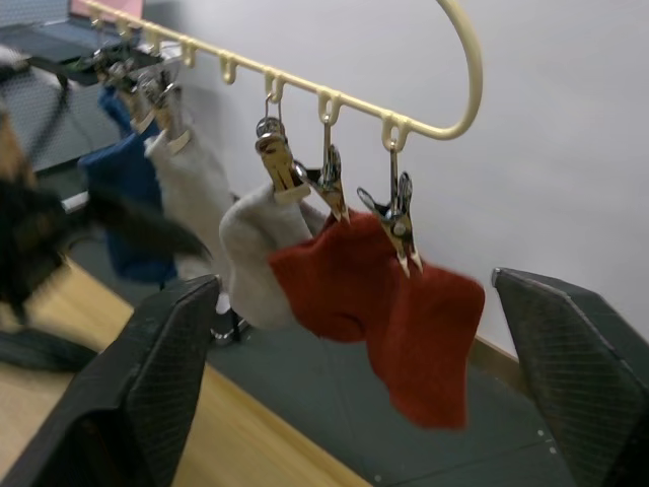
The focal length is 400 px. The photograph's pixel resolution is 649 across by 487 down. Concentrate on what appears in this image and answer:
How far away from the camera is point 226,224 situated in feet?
0.976

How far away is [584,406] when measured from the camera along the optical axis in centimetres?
6.9

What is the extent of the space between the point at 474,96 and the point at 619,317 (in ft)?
0.468

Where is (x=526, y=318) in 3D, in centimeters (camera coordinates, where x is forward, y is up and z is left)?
(9.1, -1.8, -4.6)

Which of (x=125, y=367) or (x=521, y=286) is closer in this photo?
(x=125, y=367)

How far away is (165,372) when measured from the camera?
0.071 m

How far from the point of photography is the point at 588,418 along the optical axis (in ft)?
0.225

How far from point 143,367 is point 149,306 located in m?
0.016

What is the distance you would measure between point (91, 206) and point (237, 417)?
0.205m

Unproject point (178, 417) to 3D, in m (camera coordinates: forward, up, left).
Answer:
(0.075, -0.034, 0.028)

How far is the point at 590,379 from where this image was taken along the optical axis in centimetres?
6.8

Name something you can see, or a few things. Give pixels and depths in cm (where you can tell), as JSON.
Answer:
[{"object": "thin cream-yellow wire clip hanger", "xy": [444, 132]}, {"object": "metal clips", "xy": [394, 218]}, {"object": "light wood tabletop", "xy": [254, 446], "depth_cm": 30.9}]

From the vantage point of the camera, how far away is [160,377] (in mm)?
69

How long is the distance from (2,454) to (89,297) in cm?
14.7

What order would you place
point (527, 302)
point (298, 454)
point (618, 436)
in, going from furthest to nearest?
point (298, 454), point (527, 302), point (618, 436)

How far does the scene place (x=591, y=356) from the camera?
68 mm

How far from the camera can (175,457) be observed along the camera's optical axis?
7.4cm
